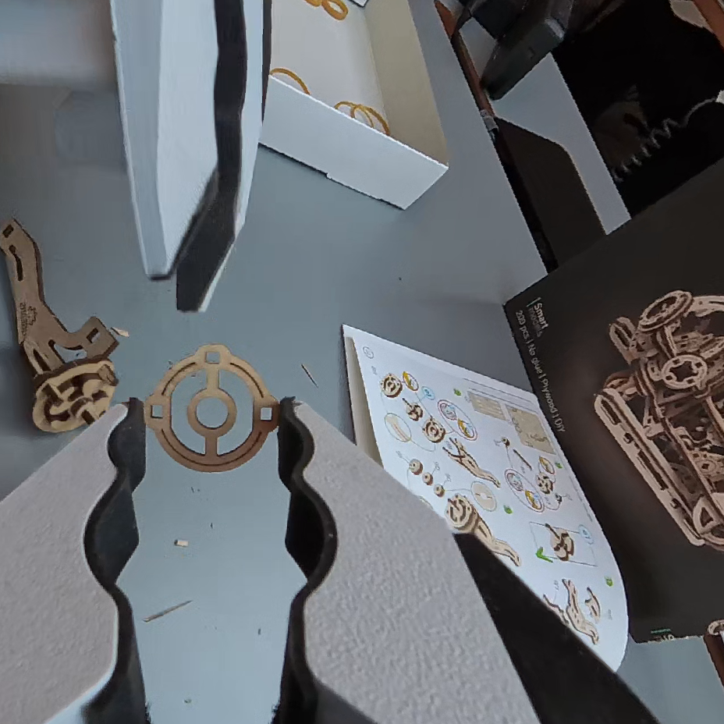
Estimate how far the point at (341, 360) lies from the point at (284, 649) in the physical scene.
13.5 cm
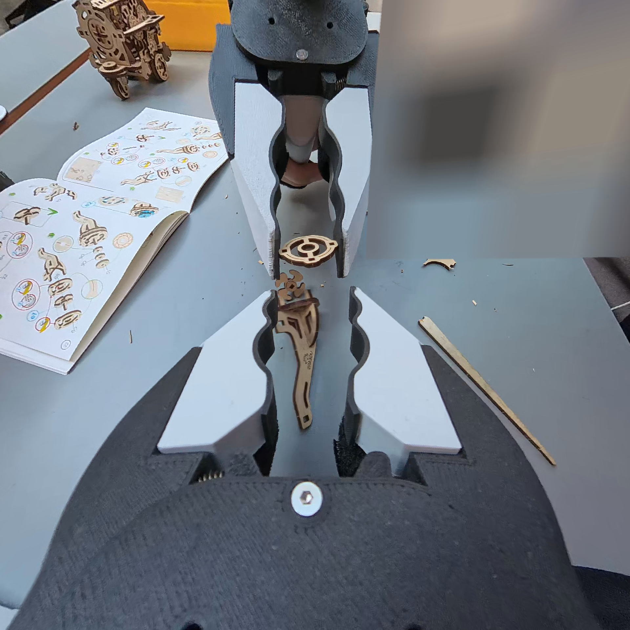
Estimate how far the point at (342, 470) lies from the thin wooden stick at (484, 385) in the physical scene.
10.1 cm
